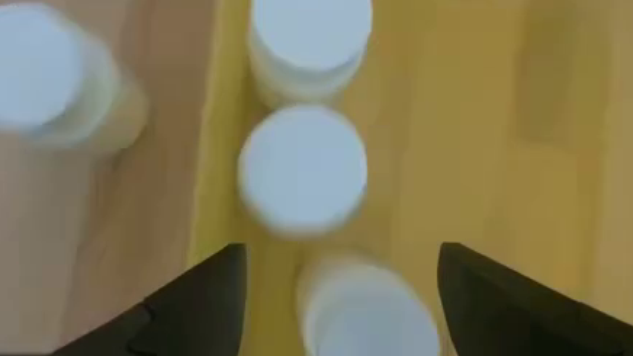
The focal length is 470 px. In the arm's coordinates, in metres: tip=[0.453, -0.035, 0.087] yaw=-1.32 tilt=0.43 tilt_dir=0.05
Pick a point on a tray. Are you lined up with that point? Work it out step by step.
Tray: pixel (561, 134)
Where the gripper would land: (304, 236)
Offset right in the image ~ 0.119 m
Offset up in the image ~ 0.047 m
Image right, in the arm's axes = (cos(yaw), sin(yaw)) = (cos(-1.32), sin(-1.32)) = (0.248, -0.969)
Image up, in the arm's axes = (-sin(yaw), cos(yaw)) = (0.969, 0.248)
Move = offset right * image right + offset up * image up = 0.119 * (0.248, -0.969) + 0.047 * (0.969, 0.248) = (0.075, -0.104) m
Goal = tip + move = (0.453, -0.035) + (0.075, -0.104) = (0.528, -0.139) m
Length of the move = sqrt(0.075**2 + (-0.104)**2) = 0.128 m
Lined up (within 0.02 m)? 0.128 >= 0.02, so no
